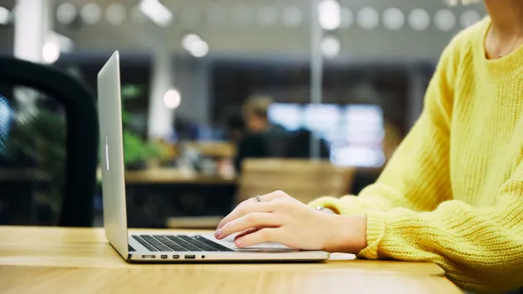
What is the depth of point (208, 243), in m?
0.882
